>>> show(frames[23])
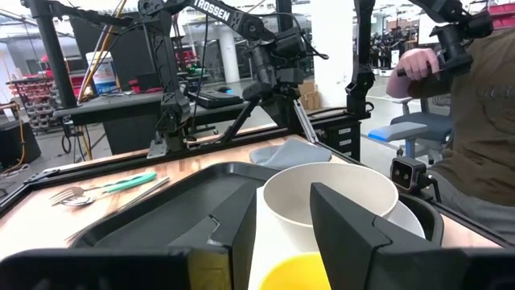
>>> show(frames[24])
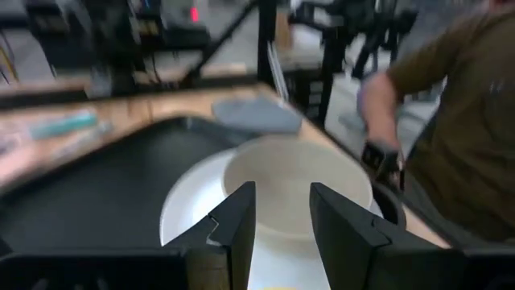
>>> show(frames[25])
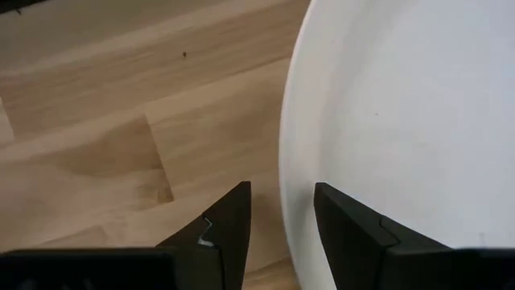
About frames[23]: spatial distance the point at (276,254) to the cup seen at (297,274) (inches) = 5.3
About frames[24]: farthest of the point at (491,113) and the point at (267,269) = point at (491,113)
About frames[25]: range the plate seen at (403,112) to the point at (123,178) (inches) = 5.2
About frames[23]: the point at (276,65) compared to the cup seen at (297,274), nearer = cup seen at (297,274)
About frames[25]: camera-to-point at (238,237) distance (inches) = 3.0
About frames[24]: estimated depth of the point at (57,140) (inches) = 19.5
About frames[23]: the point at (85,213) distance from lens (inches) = 20.3
